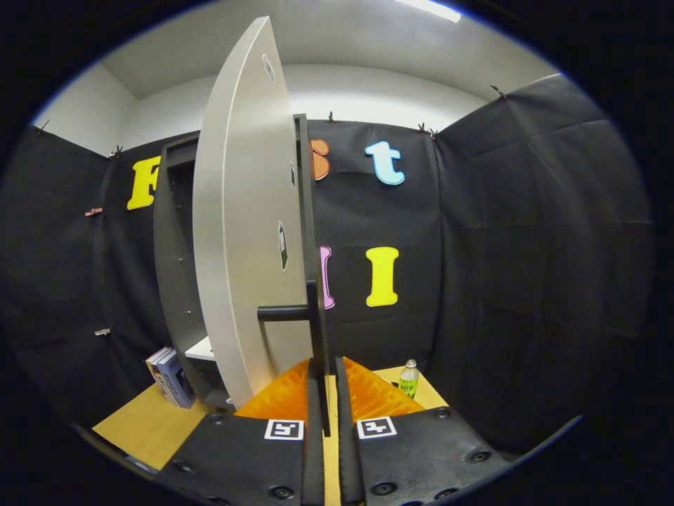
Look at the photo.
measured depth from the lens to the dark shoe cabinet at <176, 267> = 46.0 centimetres
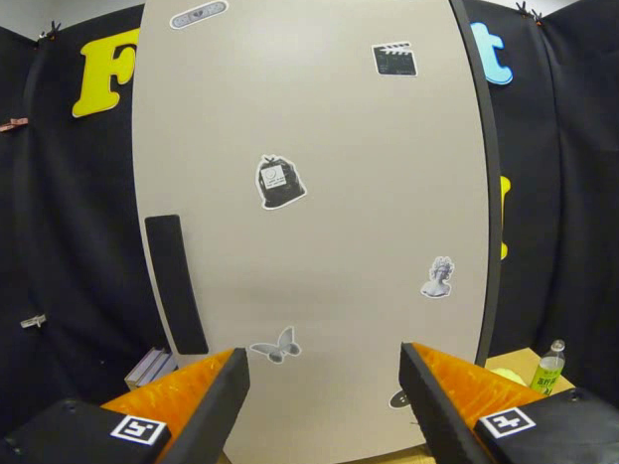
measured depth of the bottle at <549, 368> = 47.3 centimetres
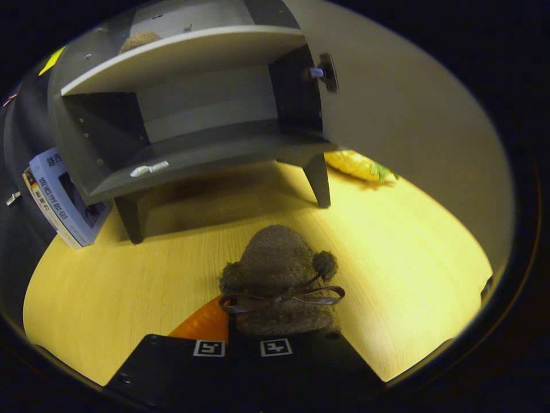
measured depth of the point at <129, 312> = 13.6 centimetres
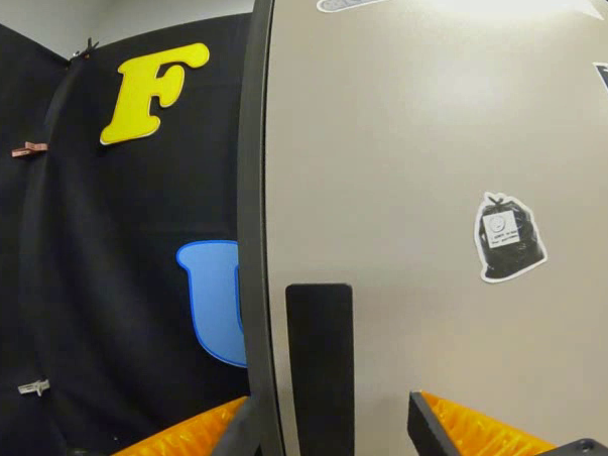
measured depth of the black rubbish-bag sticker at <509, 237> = 14.0 centimetres
